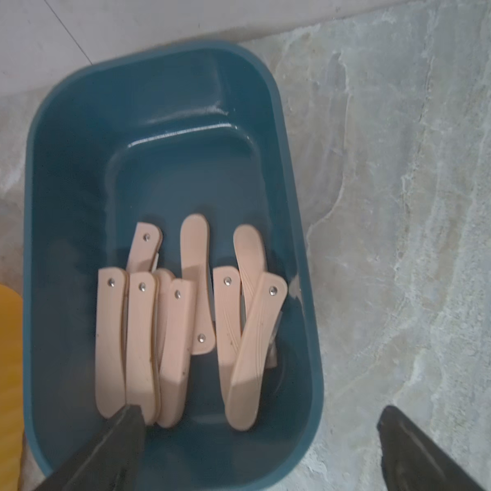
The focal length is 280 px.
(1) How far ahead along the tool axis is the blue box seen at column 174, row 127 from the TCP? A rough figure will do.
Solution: 19 centimetres
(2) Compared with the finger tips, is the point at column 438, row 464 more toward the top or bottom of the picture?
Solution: bottom
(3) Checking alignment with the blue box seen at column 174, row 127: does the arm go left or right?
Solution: left
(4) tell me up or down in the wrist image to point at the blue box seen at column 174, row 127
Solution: up
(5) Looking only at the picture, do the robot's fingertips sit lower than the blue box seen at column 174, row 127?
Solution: yes
